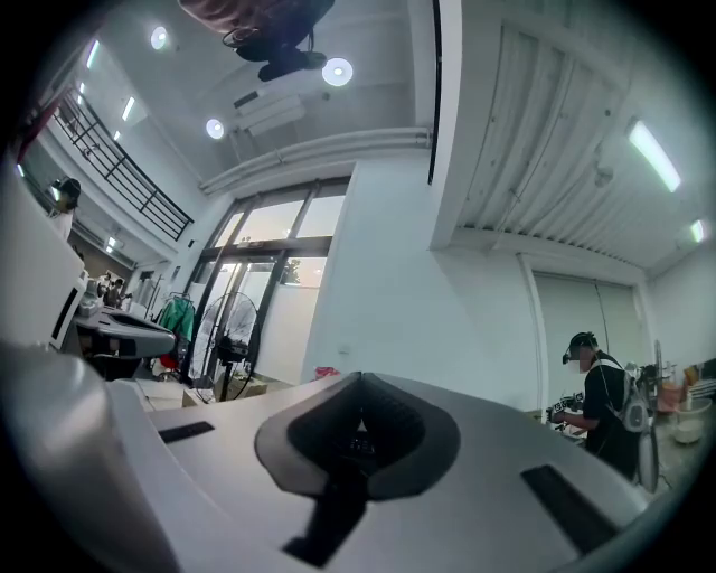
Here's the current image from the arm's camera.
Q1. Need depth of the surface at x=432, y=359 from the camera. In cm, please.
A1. 142.3 cm

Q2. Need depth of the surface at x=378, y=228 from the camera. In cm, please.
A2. 213.5 cm

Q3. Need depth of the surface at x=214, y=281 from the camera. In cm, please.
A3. 286.4 cm

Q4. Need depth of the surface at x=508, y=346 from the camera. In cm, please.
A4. 133.3 cm

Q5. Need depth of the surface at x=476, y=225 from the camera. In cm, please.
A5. 177.4 cm

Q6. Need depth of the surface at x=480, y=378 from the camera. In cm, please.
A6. 127.3 cm

